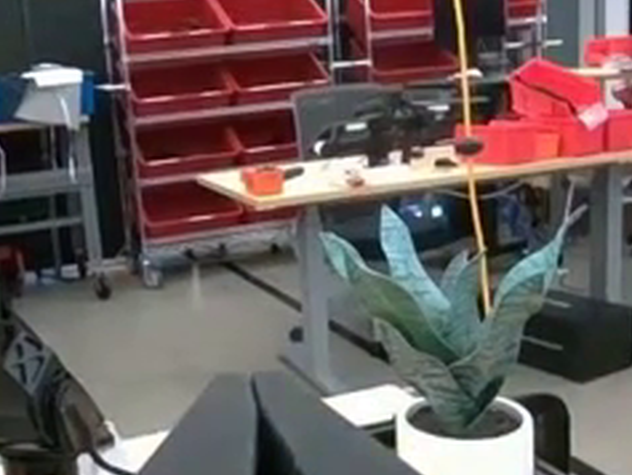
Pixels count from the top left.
Depth ordering question: the spot at x=284, y=198 in front of the spot at x=273, y=289 relative to the camera?
Yes.
What's the distance from my viewpoint to the spot at x=249, y=142 (m)?
3.95
Estimate the distance from the camera to the spot at x=318, y=110. Give it in m.
2.91
Find the real distance, not the image one, between the spot at x=129, y=390 and the spot at x=401, y=94. Give it in m.
1.34
What is the distance between the camera and the spot at x=401, y=94 (m)?
2.91
Tell me the distance from the viewpoint to the spot at x=129, y=390. Give it in m.
2.87
Tell me how far it is between the spot at x=257, y=350 and the spot at x=249, y=142. Give it in m.
1.14
Could you check if the spot at x=257, y=350 is closer to the camera than 1.4 m?
No.
